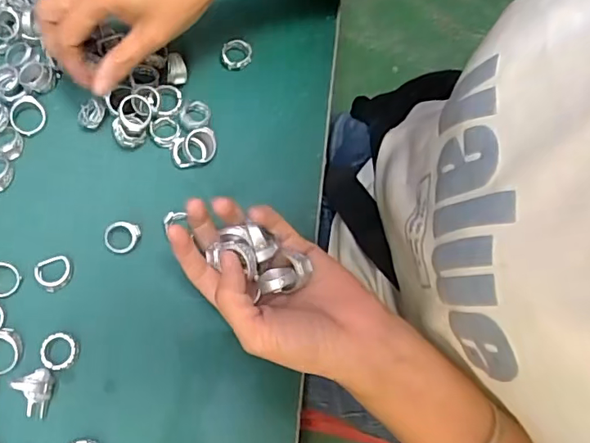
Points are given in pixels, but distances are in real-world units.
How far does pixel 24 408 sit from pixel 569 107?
0.338m

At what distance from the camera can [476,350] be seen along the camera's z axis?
269mm

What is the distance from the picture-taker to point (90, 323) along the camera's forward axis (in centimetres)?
32.4

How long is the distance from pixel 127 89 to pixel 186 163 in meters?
0.073

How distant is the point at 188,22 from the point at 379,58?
3.494 feet

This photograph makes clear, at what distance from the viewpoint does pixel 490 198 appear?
0.257 metres

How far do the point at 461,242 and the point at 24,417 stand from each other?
0.906 feet

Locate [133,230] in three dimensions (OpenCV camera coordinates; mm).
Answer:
(-110, 6, 334)

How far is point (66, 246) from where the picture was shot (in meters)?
0.336

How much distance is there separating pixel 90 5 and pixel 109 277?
173 millimetres

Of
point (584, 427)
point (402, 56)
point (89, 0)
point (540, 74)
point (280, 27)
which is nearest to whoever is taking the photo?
point (584, 427)

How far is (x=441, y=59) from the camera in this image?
1348mm

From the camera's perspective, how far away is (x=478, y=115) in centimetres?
27.5

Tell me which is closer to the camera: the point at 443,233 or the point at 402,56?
the point at 443,233

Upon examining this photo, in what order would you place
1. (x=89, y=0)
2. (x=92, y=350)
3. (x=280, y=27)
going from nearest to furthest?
(x=89, y=0)
(x=92, y=350)
(x=280, y=27)

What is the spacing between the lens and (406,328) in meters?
0.309

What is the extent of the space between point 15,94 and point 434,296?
1.057ft

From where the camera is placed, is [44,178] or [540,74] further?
[44,178]

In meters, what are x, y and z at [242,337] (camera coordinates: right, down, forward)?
(-0.030, 0.063, 0.281)

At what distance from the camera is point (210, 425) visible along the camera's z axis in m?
0.321

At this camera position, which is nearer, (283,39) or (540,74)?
(540,74)

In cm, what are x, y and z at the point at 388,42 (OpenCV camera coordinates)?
(22.5, -44.7, 129.8)

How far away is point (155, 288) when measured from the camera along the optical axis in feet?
1.103
